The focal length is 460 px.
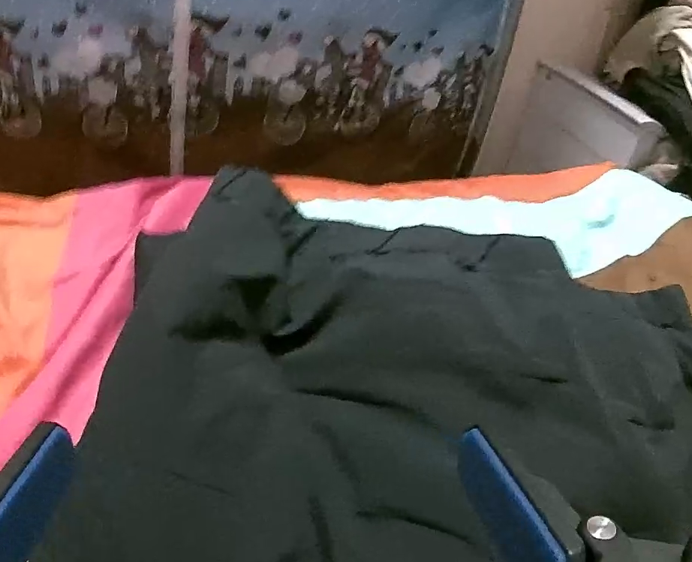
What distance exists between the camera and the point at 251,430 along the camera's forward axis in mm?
198

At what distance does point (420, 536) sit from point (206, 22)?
0.83 metres

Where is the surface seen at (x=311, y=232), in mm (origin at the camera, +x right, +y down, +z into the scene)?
(-22, -31, 298)

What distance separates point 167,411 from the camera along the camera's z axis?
0.19 meters

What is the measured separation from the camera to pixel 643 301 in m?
0.36

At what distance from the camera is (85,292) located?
0.32m

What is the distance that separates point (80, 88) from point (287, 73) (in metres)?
0.40

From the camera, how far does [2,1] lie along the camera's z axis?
1.766ft

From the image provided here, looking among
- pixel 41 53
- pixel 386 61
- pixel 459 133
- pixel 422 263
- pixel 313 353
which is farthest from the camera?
pixel 459 133

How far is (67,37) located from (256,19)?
34.6 centimetres

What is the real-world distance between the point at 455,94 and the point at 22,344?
3.567 ft

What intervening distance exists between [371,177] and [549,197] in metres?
0.53

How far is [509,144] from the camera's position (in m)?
1.28

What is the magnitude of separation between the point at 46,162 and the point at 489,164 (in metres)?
1.17

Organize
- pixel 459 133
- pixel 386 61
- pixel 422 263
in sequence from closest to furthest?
1. pixel 422 263
2. pixel 386 61
3. pixel 459 133

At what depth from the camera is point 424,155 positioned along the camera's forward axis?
115.5cm

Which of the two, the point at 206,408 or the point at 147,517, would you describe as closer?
the point at 147,517

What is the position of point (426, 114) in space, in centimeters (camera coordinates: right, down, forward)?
(20.7, -40.1, 106.9)

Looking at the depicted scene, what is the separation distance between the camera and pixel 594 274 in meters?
0.55

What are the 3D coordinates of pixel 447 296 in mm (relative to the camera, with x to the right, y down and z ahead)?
(56, 8, 249)

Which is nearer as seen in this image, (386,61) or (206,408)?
(206,408)

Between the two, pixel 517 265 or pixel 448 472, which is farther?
pixel 517 265

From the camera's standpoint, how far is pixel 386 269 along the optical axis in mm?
261
